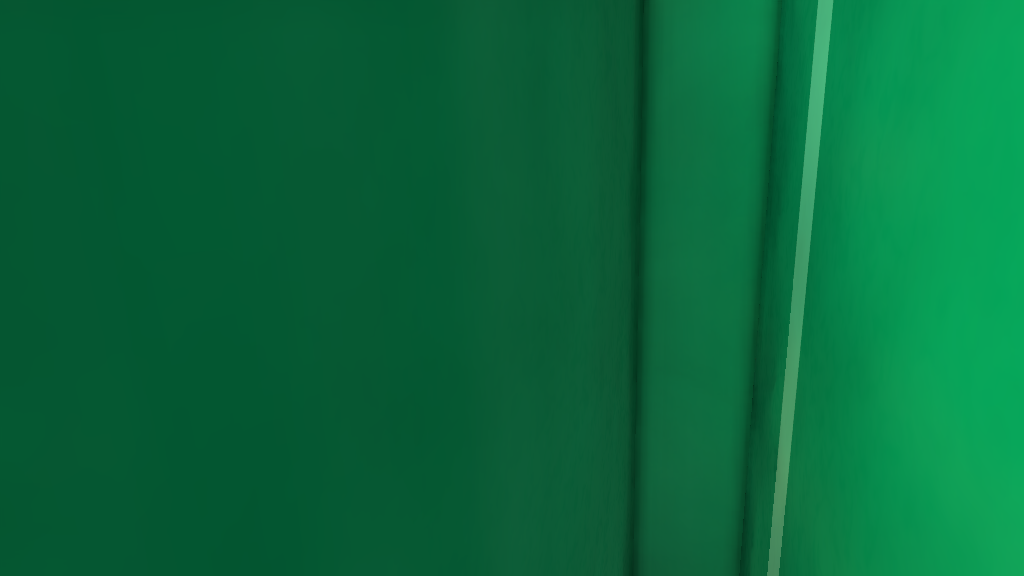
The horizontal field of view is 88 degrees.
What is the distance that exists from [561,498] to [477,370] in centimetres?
32.7

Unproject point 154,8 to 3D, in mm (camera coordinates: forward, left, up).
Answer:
(150, 100, 78)

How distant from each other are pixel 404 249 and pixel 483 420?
166mm

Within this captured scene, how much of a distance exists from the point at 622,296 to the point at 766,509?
42.5 cm

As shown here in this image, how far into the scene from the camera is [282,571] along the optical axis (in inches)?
8.16

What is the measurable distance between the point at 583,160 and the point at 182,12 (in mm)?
535

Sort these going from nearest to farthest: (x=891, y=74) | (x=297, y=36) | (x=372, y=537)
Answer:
(x=297, y=36)
(x=372, y=537)
(x=891, y=74)

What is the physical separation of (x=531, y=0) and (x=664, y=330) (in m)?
0.926

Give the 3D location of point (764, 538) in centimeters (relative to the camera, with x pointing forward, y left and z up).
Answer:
(88.1, -41.5, -41.2)

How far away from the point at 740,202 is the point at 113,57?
3.766 feet

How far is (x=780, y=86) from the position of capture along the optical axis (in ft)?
3.191

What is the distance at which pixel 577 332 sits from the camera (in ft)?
2.193

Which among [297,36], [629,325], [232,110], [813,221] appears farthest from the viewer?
[629,325]

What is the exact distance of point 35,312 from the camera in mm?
127

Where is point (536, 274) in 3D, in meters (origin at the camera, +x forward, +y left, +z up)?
(0.497, -0.023, 0.013)

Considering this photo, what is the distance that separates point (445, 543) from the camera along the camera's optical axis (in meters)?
0.342

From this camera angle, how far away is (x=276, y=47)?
0.630ft

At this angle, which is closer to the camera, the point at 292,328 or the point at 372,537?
the point at 292,328

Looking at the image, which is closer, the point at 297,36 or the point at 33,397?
the point at 33,397

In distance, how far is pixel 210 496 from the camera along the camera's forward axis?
0.175 m

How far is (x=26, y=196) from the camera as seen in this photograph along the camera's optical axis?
0.124 m

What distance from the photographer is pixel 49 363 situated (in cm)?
13.0

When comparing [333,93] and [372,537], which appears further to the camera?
[372,537]
